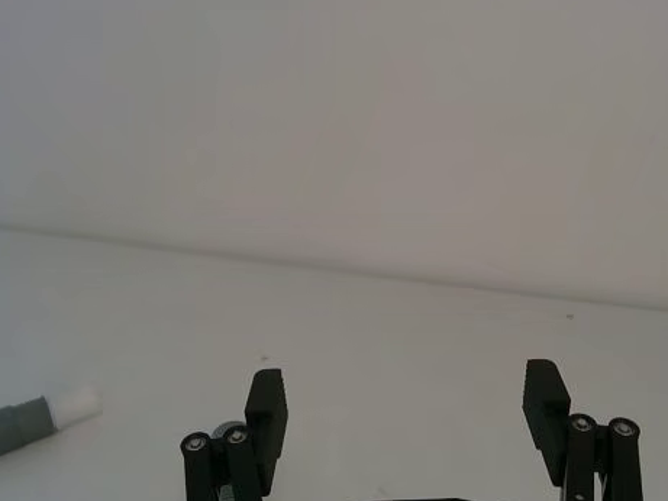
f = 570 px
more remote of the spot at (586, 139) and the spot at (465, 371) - The spot at (586, 139).
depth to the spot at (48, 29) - 59.0 centimetres.
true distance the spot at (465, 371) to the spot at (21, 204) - 55.5 centimetres.
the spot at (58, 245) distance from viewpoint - 63.0 centimetres.
